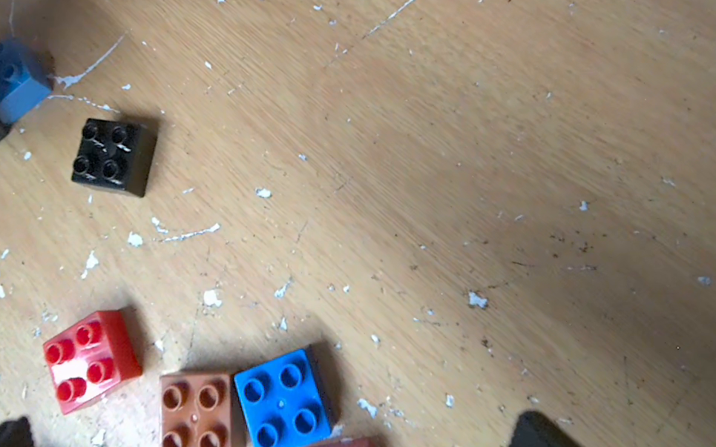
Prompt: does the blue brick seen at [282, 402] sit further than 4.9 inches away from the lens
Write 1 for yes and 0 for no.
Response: 1

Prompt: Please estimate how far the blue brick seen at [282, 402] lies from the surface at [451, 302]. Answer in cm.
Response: They're about 8.0 centimetres apart.

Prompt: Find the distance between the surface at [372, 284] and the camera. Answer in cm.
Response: 23.0 centimetres, roughly.

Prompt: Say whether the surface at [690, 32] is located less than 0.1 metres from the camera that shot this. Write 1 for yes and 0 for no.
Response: 0

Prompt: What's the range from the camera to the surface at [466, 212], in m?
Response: 0.232 metres, roughly.

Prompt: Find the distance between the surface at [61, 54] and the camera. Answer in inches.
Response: It's 10.0 inches away.

